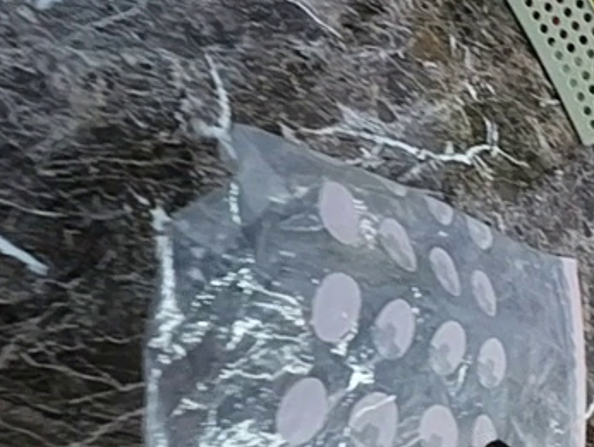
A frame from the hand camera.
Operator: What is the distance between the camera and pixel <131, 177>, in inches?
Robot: 9.8 in
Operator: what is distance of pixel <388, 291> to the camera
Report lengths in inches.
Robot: 12.5 in
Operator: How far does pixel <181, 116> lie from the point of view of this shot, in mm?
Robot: 275 mm
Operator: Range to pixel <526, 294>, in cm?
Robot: 39.4 cm
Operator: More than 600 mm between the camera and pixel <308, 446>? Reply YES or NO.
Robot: NO
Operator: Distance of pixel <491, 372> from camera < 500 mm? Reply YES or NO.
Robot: YES
